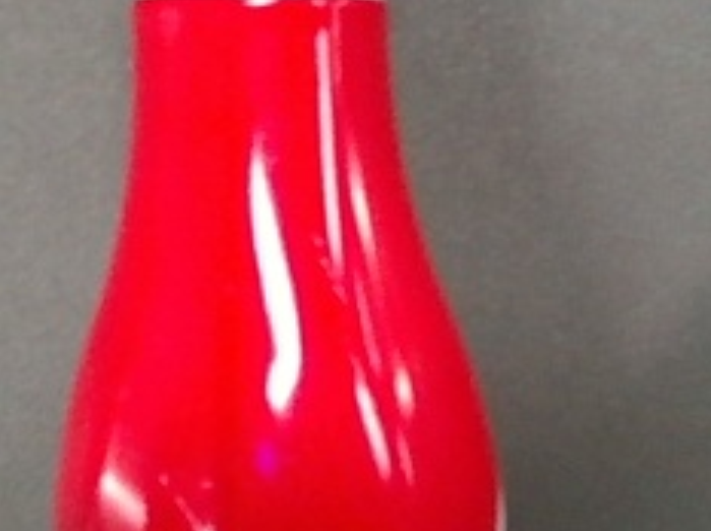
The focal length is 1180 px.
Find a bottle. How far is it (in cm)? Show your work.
Location: (282, 492)
Edge pixels: (74, 396), (477, 396)
Span in the image = 477 - 74 = 403 px
Real span: about 4.2 cm
Distance from the camera = focal length * real span / span in the image = 1180 * 4.2 / 403 = 12.3 cm
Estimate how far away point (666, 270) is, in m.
0.154
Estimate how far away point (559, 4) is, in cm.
15.0
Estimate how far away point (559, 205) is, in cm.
15.4
